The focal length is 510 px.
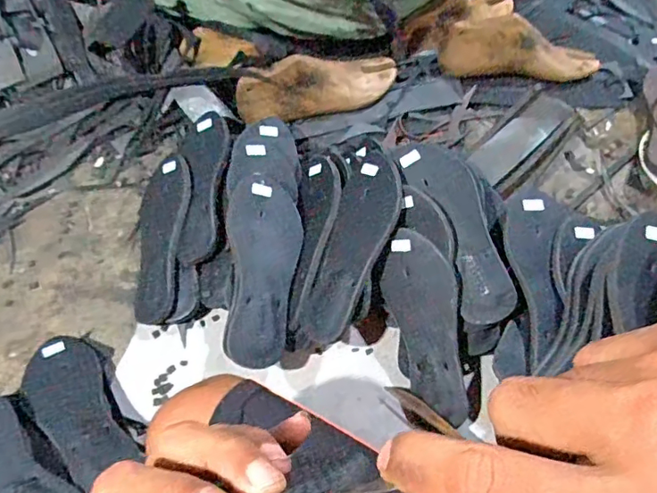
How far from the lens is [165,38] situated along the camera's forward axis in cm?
80.2

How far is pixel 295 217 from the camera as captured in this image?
678 mm

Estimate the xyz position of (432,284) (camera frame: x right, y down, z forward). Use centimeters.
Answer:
(12.1, 4.4, 59.4)

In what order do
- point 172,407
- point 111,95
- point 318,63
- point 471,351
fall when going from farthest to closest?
point 111,95
point 318,63
point 471,351
point 172,407

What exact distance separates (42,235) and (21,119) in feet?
0.68

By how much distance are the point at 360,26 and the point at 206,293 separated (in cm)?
46.7

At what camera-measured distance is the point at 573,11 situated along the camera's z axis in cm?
90.5

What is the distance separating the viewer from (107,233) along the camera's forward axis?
2.535 ft

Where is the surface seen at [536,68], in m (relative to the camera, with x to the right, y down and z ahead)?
(0.327, -0.280, 0.796)

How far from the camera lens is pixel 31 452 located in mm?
588

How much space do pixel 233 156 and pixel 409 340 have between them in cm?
33.8

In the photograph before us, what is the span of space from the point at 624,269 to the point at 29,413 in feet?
2.22

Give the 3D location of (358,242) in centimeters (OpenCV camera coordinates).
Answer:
(3.7, -0.5, 62.2)

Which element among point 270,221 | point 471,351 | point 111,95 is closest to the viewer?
point 471,351

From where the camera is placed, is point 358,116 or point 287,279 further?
point 358,116

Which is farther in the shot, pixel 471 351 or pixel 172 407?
pixel 471 351

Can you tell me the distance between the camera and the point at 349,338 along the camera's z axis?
2.173 ft

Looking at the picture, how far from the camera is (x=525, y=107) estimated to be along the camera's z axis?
2.312ft

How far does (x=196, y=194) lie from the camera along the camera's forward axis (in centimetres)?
72.1

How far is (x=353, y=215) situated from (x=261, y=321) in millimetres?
171

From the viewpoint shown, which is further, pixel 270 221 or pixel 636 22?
pixel 636 22

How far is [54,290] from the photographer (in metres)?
0.75

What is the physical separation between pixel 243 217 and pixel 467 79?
426 millimetres
